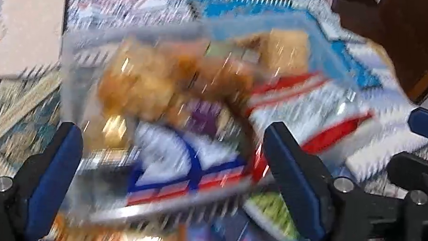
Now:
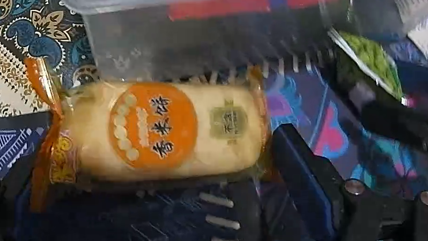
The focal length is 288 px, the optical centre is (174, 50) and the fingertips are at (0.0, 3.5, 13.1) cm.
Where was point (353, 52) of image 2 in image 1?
[259, 211]
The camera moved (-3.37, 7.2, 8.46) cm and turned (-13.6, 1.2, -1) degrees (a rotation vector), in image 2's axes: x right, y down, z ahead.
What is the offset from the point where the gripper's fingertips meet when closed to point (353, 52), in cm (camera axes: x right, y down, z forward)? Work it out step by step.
Same point in image 1: (259, 211)
Lens distortion: too large to triangulate
Depth ≈ 13.1 cm
Right of the camera ≈ 9.5 cm
Down from the camera ≈ 0.1 cm
Offset = (right, down, depth) - fingertips = (9.5, 0.1, 13.1) - (0.0, 3.5, 13.1) = (9.5, -3.4, 0.0) cm
Between the fingers? no
